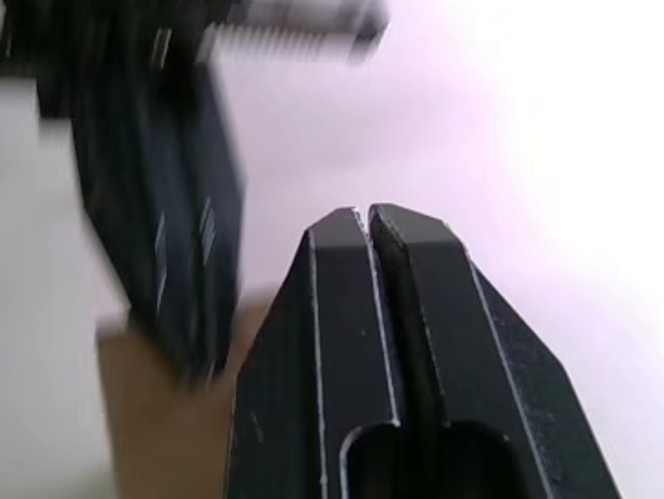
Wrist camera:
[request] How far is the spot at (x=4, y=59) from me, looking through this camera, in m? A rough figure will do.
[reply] It's about 0.15 metres away.
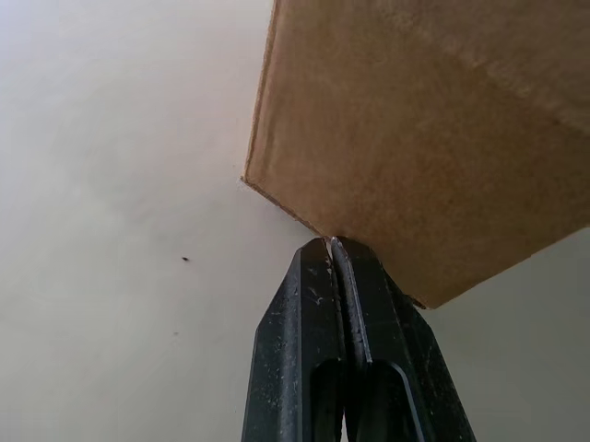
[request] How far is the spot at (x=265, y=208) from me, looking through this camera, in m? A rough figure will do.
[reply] It's about 0.11 metres away.
